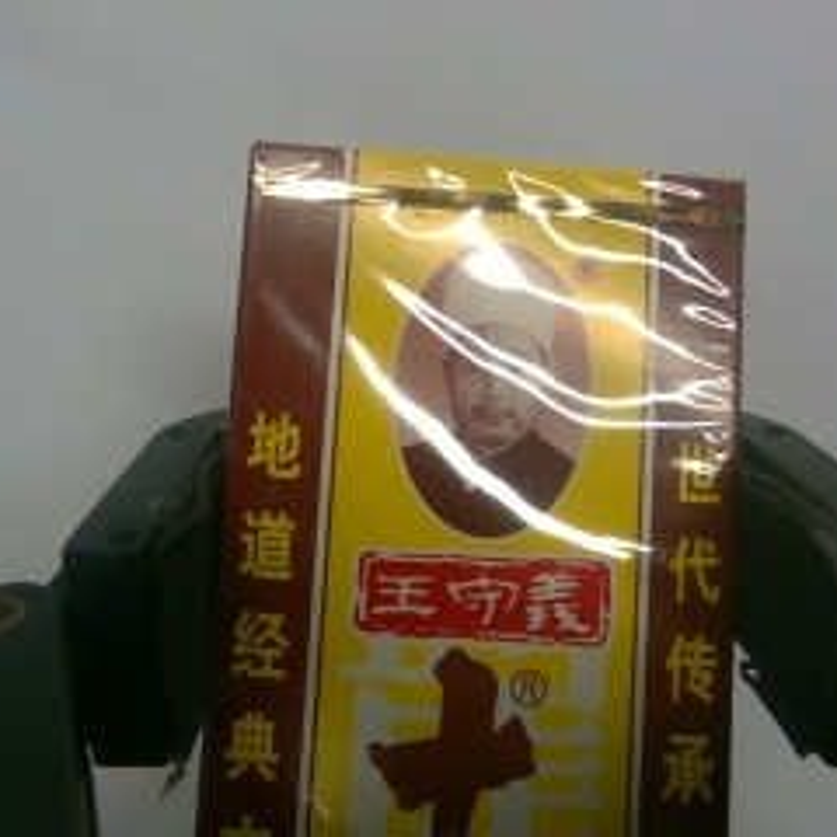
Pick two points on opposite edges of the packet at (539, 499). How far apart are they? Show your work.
True span ≈ 5.5 cm
Opposite edges: (226, 490), (735, 505)
Span in the image = √((735 − 226)² + (505 − 490)²) = 509 px
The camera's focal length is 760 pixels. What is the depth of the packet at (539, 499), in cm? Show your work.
Depth = focal length × true span ÷ span in the image = 760 × 5.5 ÷ 509 = 8.2 cm
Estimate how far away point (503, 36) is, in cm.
17.4
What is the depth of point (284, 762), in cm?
8.0
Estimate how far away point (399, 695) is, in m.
0.08
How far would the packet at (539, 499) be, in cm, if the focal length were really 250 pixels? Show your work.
Depth = focal length × true span ÷ span in the image = 250 × 5.5 ÷ 509 = 2.7 cm
